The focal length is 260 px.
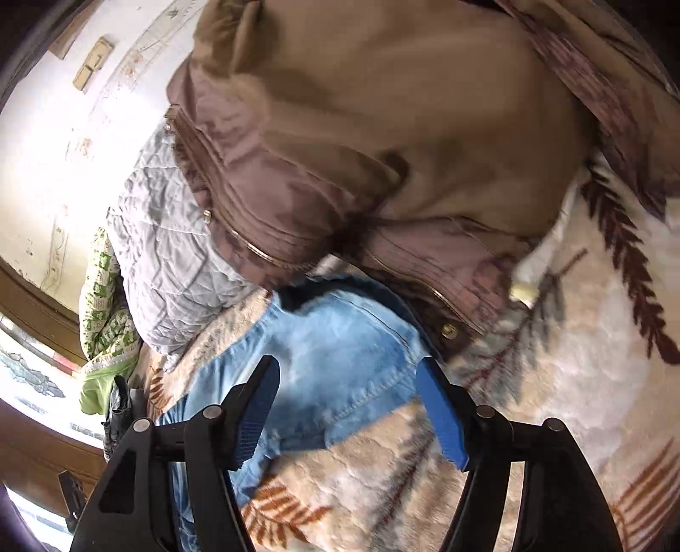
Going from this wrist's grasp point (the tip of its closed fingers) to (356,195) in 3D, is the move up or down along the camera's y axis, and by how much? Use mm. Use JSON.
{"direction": "up", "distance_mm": 81}

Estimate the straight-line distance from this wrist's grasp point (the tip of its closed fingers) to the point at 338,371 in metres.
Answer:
0.062

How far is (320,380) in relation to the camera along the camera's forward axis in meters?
0.192

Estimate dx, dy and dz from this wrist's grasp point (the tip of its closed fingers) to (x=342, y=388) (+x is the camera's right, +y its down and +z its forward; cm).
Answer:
(-0.3, 3.3, 5.1)

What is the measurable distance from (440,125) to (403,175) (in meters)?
0.032

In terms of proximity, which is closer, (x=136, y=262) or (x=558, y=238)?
(x=558, y=238)

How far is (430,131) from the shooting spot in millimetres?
90

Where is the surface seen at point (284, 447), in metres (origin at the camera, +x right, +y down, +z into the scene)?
(-0.046, 0.117, 0.167)

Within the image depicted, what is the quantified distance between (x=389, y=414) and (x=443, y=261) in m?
0.110

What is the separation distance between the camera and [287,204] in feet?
0.392

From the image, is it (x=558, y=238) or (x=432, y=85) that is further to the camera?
(x=558, y=238)

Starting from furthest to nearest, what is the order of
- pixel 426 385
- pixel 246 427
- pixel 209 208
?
pixel 209 208 > pixel 426 385 > pixel 246 427

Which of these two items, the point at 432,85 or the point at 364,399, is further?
the point at 364,399

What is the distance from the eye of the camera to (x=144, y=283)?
0.298 meters

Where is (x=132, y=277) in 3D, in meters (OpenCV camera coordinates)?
(-0.340, -0.021, 0.318)

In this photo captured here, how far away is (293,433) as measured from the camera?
0.572 ft

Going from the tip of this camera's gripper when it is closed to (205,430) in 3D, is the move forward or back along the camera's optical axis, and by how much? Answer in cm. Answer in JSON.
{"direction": "back", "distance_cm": 7.1}

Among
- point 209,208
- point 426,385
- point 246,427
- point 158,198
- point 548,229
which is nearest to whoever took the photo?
point 246,427

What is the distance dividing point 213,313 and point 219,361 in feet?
0.257

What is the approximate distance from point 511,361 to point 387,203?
0.401 feet

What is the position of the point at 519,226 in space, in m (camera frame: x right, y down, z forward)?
(0.102, -0.038, 0.126)

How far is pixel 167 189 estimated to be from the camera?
251 millimetres

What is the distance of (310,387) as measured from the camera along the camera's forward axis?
0.193 m

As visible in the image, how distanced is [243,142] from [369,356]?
6.30 inches

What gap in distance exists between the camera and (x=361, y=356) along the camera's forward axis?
0.594 ft

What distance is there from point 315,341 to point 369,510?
142 mm

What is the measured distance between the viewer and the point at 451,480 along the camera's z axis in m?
0.120
